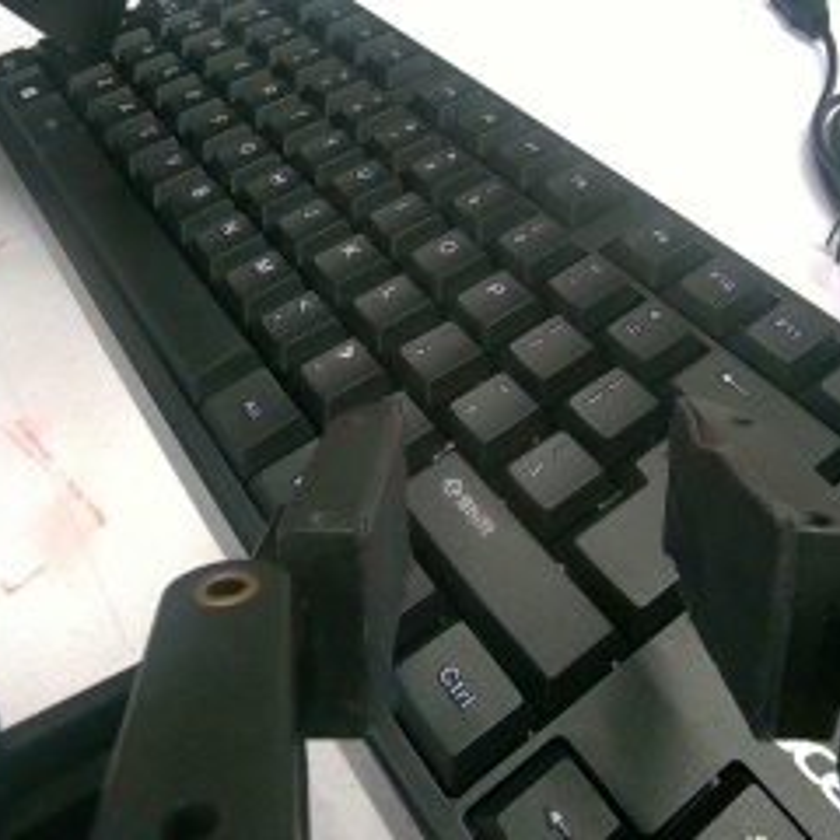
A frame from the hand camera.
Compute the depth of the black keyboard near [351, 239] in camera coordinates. 18 cm or so.
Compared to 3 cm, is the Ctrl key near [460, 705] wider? no
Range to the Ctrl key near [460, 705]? Depth: 12 cm.
